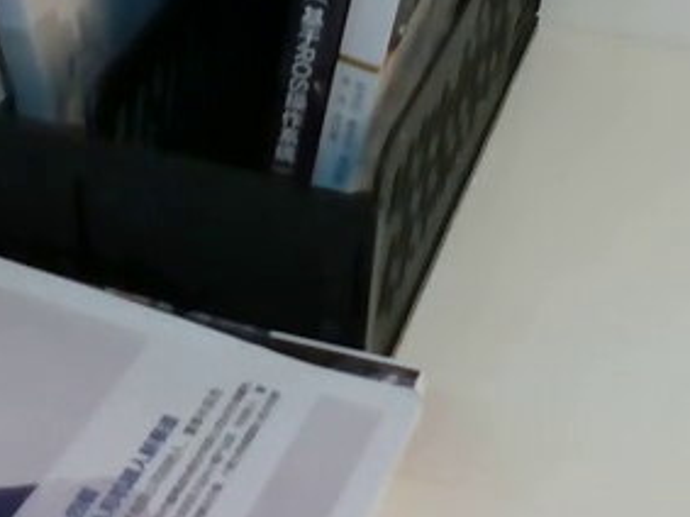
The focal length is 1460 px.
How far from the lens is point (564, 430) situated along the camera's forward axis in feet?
1.490

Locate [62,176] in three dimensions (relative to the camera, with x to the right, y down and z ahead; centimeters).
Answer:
(-7.9, -2.3, 41.1)

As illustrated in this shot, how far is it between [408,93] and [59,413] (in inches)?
5.21

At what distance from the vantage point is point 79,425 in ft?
1.252

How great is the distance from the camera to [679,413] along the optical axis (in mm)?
462

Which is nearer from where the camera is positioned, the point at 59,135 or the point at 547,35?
the point at 59,135

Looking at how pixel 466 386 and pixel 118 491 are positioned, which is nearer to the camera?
pixel 118 491

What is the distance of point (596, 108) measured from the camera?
1.964ft

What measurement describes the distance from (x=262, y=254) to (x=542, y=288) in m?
0.137

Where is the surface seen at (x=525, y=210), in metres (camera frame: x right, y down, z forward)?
(0.067, -0.018, 0.542)

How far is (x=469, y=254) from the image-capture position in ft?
1.708

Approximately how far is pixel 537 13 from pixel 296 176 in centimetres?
26.2

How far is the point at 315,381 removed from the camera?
0.396m

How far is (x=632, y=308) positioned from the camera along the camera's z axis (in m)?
0.501

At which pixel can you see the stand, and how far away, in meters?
[186,230], 0.409 meters

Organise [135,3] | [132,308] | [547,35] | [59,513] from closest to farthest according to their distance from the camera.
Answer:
[59,513]
[132,308]
[135,3]
[547,35]

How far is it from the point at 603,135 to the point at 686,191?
45mm

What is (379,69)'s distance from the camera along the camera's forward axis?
0.385m
